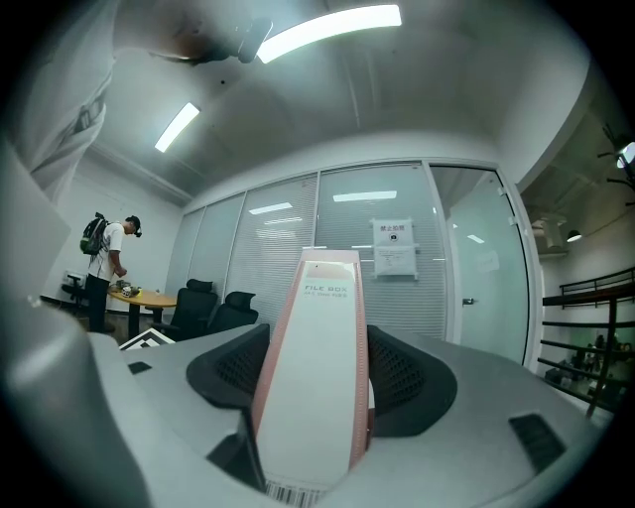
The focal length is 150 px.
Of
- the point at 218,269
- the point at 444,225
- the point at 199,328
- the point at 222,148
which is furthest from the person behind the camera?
the point at 222,148

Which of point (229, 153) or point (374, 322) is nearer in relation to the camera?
point (374, 322)

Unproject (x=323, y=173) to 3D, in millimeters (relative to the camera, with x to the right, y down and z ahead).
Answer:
(96, -897, 1561)

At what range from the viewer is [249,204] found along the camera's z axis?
6.149 feet

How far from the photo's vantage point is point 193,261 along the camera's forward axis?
2080 mm

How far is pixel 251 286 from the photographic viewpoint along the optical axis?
1.497m

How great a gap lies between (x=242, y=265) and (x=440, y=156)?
8.059ft

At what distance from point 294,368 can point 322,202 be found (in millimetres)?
1497

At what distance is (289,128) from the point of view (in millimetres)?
1823

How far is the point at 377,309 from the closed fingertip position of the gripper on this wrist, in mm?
1119

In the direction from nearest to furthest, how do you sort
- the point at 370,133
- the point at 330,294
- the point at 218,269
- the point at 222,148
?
1. the point at 330,294
2. the point at 370,133
3. the point at 218,269
4. the point at 222,148

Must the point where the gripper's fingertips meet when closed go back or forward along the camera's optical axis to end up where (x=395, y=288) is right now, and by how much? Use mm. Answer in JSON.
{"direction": "forward", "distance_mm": 934}

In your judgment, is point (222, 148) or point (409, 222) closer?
point (409, 222)

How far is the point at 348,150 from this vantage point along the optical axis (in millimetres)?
1522

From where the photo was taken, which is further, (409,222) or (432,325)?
(409,222)

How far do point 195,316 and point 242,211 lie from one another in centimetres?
142.5

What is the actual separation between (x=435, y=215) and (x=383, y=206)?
45.3 cm

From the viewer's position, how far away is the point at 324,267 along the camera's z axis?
11.2 cm

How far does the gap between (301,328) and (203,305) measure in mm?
1971

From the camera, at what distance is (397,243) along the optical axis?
43.24 inches

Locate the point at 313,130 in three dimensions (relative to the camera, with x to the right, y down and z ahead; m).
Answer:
(-0.033, -1.721, 1.757)

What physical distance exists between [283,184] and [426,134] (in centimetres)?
182.2

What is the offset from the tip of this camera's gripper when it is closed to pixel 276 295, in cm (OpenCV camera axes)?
(-36.2, 34.5, 125.6)

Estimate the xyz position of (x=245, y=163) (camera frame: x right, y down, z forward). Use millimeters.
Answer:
(-1205, -1556, 2228)

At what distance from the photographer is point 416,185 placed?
1.162 metres

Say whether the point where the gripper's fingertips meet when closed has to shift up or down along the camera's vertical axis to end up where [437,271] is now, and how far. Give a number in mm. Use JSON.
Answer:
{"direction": "down", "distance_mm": 86}

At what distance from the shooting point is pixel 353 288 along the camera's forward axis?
0.336ft
